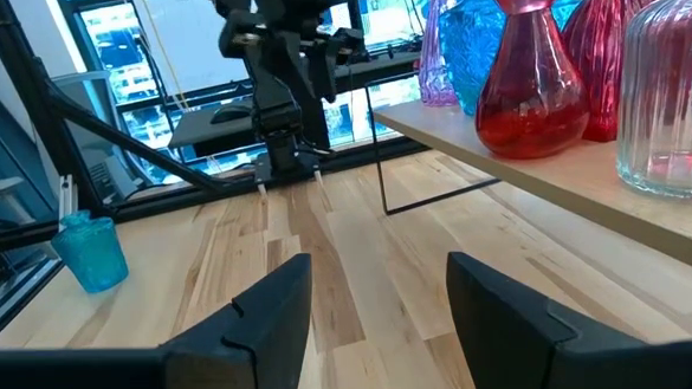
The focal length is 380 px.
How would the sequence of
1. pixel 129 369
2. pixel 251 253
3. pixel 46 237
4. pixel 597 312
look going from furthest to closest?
pixel 46 237
pixel 251 253
pixel 597 312
pixel 129 369

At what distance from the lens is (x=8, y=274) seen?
2589mm

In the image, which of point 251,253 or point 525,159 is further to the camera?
point 251,253

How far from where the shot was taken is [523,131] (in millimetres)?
234

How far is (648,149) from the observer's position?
0.574 ft

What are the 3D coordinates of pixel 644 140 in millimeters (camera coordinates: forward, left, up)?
(176, -137, 25)

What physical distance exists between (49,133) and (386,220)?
57.2cm

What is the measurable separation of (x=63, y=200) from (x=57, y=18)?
3.014m

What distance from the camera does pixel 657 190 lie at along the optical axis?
0.575ft

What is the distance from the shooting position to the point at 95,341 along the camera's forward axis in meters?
0.393

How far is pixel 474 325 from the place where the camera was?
0.087m

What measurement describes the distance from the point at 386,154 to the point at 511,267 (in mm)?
420

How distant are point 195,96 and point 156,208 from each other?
8.756 feet

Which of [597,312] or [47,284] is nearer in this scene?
[597,312]

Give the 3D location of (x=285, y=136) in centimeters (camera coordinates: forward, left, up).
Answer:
(71.6, 11.2, 10.7)

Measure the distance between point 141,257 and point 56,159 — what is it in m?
0.261

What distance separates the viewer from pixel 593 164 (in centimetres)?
21.8

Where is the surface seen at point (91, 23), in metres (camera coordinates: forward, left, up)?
(2.890, 1.912, 1.288)

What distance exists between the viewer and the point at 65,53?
113.67 inches

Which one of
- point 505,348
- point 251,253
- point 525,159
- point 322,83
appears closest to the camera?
point 505,348

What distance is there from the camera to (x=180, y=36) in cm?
292.2

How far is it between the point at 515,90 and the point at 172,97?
3.325 m
